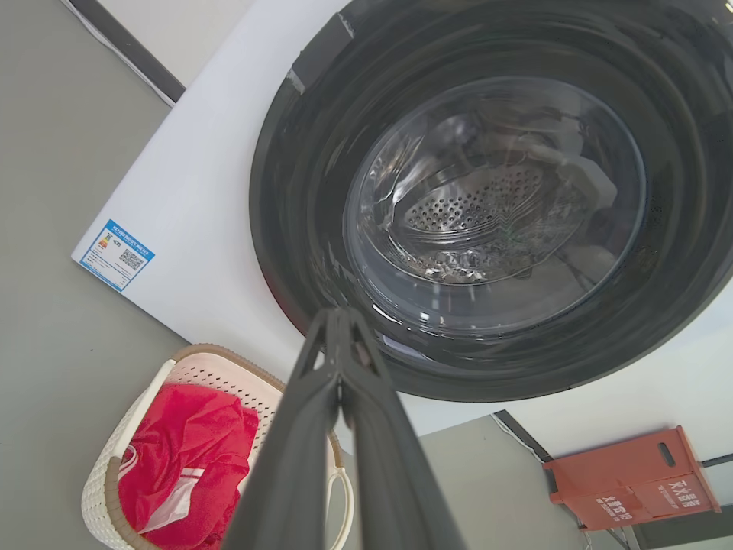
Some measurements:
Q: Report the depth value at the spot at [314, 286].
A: approx. 43.1 cm
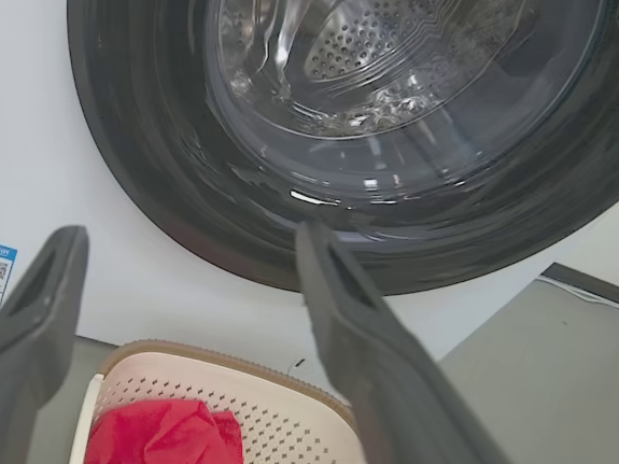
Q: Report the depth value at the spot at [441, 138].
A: approx. 49.0 cm
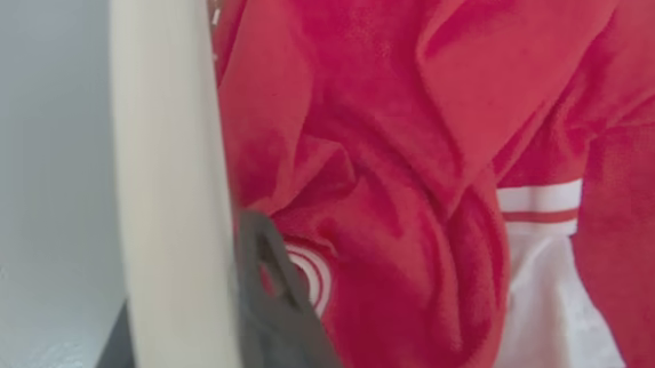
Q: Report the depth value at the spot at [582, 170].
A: approx. 17.3 cm
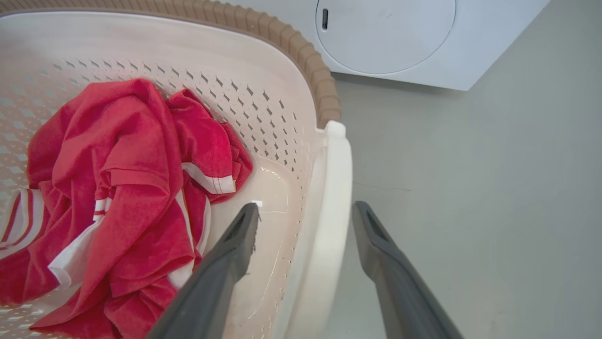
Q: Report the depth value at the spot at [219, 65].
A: approx. 13.6 cm
